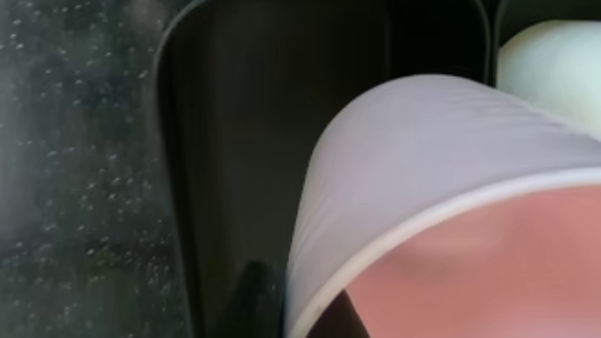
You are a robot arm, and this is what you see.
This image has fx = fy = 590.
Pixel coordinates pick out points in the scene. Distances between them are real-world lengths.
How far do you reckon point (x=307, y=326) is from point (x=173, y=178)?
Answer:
0.119 metres
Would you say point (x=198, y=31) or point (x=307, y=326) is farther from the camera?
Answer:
point (x=198, y=31)
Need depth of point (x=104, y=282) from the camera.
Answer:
0.198 metres
